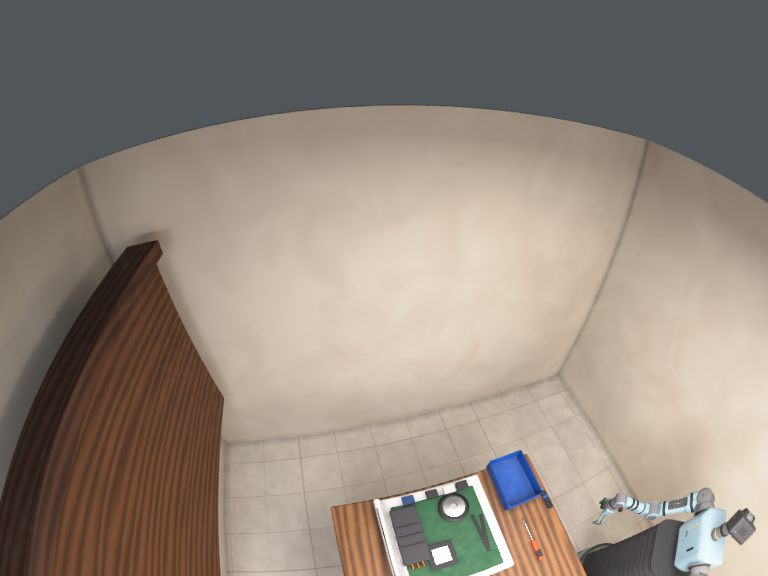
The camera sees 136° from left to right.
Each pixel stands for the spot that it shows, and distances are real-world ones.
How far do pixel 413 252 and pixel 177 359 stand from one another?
1238 millimetres

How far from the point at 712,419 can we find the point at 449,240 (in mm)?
2066

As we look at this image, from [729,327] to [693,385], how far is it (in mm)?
472

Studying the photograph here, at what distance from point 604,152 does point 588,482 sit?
2.430 meters

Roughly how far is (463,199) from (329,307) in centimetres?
87.7

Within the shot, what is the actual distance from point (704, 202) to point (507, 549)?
213.8cm

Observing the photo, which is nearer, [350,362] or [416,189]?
[416,189]

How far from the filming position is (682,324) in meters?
1.438

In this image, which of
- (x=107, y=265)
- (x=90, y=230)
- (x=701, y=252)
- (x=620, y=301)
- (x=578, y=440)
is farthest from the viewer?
(x=578, y=440)

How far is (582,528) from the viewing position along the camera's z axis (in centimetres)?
162.0

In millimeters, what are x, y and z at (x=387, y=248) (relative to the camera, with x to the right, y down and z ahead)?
(17, -191, 1559)

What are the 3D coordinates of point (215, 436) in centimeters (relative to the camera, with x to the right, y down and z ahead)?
(-89.1, 78.5, 143.0)

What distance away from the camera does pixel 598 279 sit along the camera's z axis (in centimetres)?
213.5

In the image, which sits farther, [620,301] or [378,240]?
[620,301]

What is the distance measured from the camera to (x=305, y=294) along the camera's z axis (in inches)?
63.21

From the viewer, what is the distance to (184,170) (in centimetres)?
109.6

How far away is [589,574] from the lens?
110.7cm

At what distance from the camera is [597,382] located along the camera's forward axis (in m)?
2.282

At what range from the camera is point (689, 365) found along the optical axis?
1.374 meters

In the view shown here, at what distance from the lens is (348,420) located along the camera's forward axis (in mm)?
2397

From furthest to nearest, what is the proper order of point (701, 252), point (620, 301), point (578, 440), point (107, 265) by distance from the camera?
point (578, 440) → point (620, 301) → point (701, 252) → point (107, 265)

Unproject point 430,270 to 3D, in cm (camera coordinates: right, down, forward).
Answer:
(24.6, -9.2, 170.0)

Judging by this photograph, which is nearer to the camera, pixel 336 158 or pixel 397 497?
pixel 336 158
